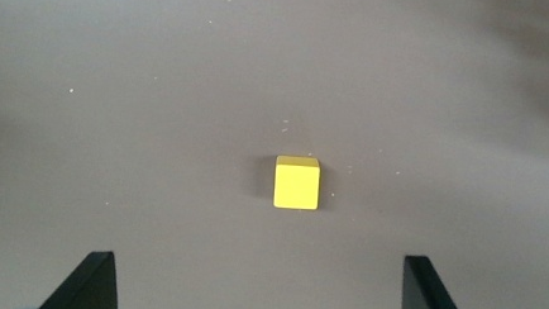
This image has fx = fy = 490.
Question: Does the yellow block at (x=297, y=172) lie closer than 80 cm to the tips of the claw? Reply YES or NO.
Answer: YES

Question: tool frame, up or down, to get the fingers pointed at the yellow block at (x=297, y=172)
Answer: down

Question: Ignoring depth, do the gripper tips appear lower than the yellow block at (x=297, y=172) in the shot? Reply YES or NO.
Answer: YES

